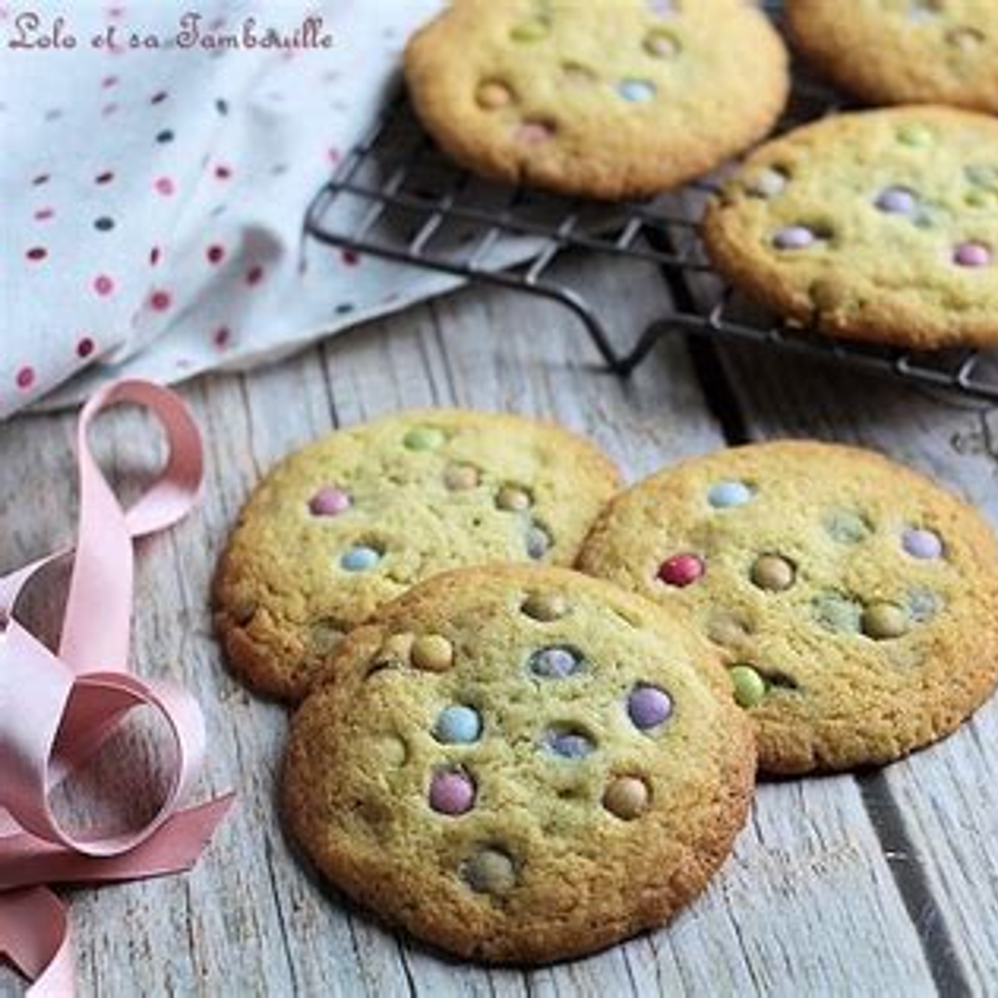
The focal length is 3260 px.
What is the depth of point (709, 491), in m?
0.676
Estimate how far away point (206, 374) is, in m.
0.737
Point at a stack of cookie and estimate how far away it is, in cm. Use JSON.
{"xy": [589, 677], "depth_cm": 62.1}
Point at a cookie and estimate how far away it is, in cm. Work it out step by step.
Location: (522, 762)
Edge pixels: (288, 762), (750, 769)
Span in the image = √((750 - 288)² + (769 - 762)²) = 462 px
Actual span ≈ 8.7 cm
Distance from the camera = focal length × actual span / span in the image = 3260 × 8.7 / 462 = 61.4 cm
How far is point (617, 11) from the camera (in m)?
0.789
